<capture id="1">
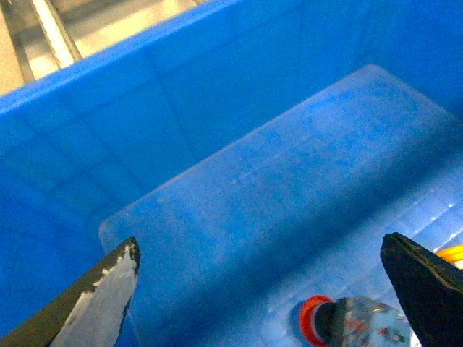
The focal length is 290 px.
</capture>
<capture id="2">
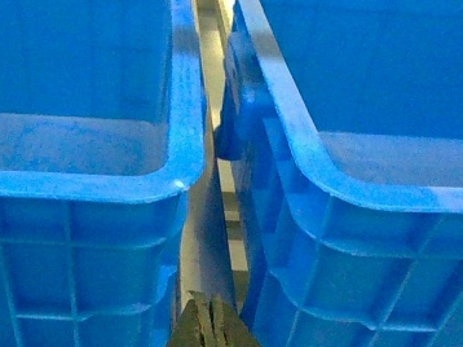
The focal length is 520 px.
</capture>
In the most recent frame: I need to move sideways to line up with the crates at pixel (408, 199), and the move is 0.08 metres right.
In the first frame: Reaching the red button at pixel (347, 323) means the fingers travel 0.06 metres right, 0.10 metres down and 0.04 metres forward.
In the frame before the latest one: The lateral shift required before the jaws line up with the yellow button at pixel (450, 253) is 0.17 metres right.
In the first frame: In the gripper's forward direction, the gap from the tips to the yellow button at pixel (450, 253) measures 0.11 metres.
